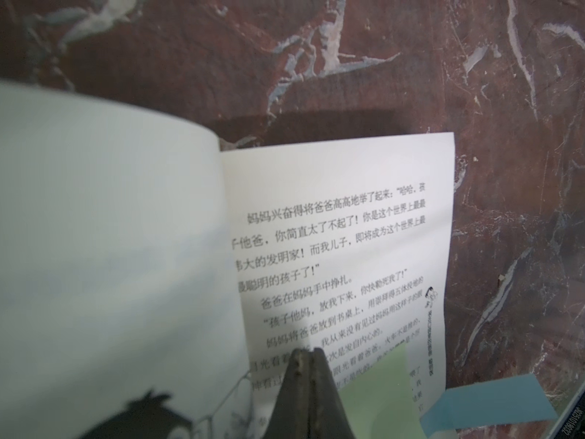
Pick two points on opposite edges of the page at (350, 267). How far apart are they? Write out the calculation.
Actual span ≈ 10.2 cm
Opposite edges: (336, 141), (363, 371)
Span in pixels = √((363 - 336)² + (371 - 141)²) = 232 px
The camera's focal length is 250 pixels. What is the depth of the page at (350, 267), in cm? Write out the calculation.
Depth = focal length · actual span / span in pixels = 250 · 10.2 / 232 = 11.0 cm
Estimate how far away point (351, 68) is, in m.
0.130
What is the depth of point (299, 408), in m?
0.066
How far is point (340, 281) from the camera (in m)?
0.105
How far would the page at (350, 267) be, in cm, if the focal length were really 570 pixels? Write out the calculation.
Depth = focal length · actual span / span in pixels = 570 · 10.2 / 232 = 25.1 cm
